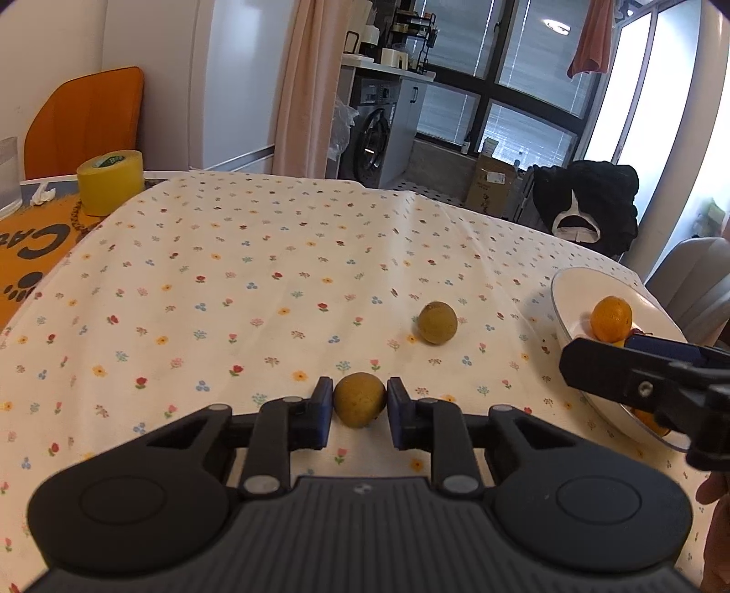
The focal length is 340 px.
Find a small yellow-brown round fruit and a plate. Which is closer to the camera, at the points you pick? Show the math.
Small yellow-brown round fruit: pixel (358, 392), depth ~ 13.8 cm
Plate: pixel (576, 289), depth ~ 26.4 cm
Comparison: 13.8 < 26.4
Closer to the camera: small yellow-brown round fruit
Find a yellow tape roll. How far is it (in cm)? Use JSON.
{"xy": [110, 178], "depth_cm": 25.5}
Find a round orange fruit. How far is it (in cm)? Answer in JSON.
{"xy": [612, 319], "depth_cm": 22.8}
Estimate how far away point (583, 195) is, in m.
0.916
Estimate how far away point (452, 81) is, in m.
2.135
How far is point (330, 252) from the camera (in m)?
0.275
